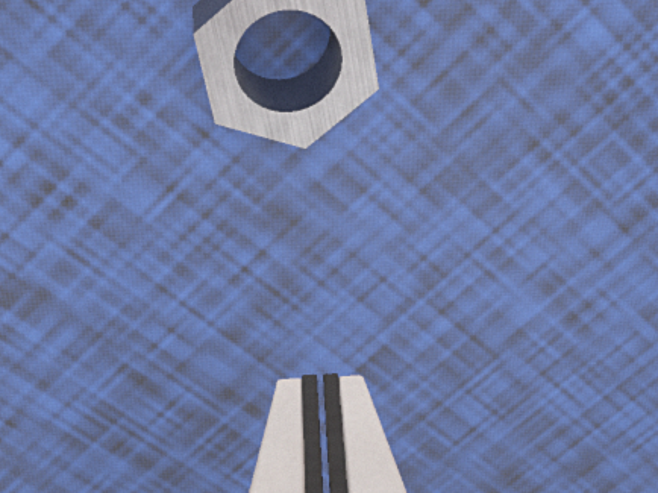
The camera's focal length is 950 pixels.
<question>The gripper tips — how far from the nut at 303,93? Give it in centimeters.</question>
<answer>about 11.5 cm</answer>
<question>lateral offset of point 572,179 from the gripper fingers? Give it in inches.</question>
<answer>2.9 in right</answer>
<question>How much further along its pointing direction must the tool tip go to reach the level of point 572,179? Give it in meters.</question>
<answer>about 0.132 m</answer>
